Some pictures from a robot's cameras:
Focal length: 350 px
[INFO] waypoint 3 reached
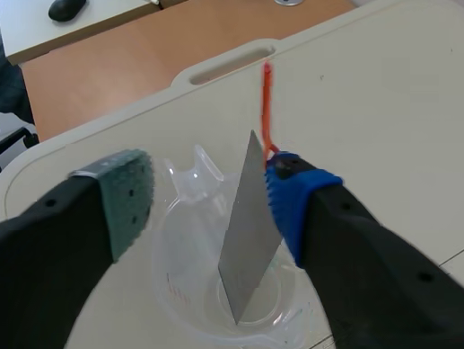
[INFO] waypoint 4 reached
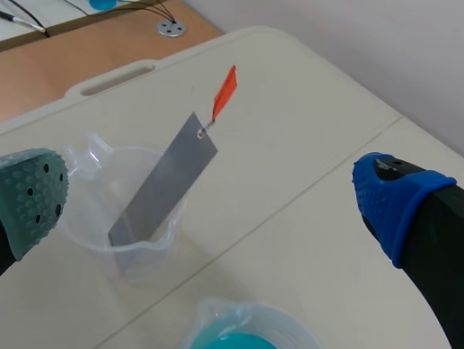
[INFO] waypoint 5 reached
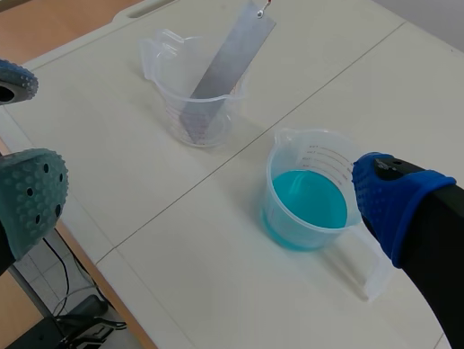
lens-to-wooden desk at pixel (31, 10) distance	32 inches.
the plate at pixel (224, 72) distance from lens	14 inches.
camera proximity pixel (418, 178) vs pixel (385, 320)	Pixel (418, 178).
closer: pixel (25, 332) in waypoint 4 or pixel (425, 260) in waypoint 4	Pixel (425, 260) in waypoint 4.
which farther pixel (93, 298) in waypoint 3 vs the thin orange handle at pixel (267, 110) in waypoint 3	The thin orange handle at pixel (267, 110) in waypoint 3.
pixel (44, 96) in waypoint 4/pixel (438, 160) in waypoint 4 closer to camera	Pixel (438, 160) in waypoint 4.
